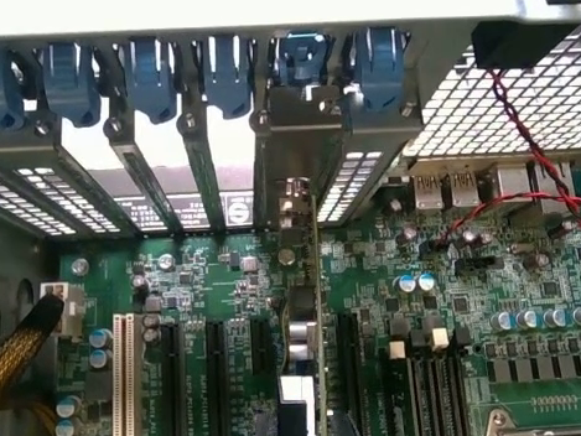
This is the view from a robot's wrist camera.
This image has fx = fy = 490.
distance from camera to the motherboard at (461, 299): 23.9 cm.
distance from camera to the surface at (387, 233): 24.6 cm.
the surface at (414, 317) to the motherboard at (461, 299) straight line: 2.5 cm.
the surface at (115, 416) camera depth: 20.2 cm.
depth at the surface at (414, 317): 23.5 cm.
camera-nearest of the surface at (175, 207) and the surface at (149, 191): The surface at (149, 191).
